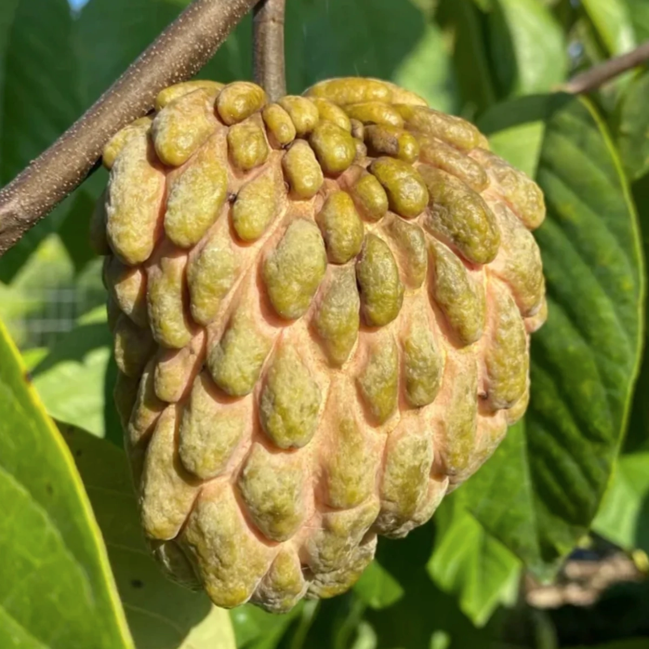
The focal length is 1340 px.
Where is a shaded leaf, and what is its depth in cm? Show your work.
Location: (570, 346)
Edges: (541, 573), (593, 112)
Span in pixels = √((593 - 541)² + (573 - 112)²) = 464 px
True span ≈ 10.7 cm
Distance = focal length · true span / span in pixels = 1340 · 10.7 / 464 = 30.9 cm
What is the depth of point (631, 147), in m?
0.377
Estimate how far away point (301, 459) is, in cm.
23.7
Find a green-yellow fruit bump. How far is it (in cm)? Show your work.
Location: (165, 482)
Edges: (165, 539), (170, 405)
Span in pixels = √((170 - 165)² + (539 - 405)²) = 134 px
True span ≈ 2.4 cm
Distance = focal length · true span / span in pixels = 1340 · 2.4 / 134 = 24.0 cm
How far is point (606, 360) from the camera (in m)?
0.305
